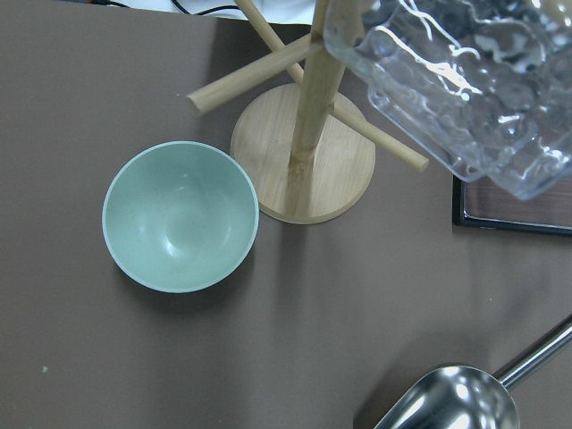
Tell me the distance between the camera and the point at (101, 171). I need it in cm.
42 cm
What is the Euclidean distance between the point at (101, 171) and the point at (375, 405)? I need it in cm.
35 cm
Next, the distance between the point at (504, 283) and the point at (49, 307). I need it in cm.
45 cm
I need to know: is the point at (49, 307) over 20 cm from the camera? Yes or no?
yes
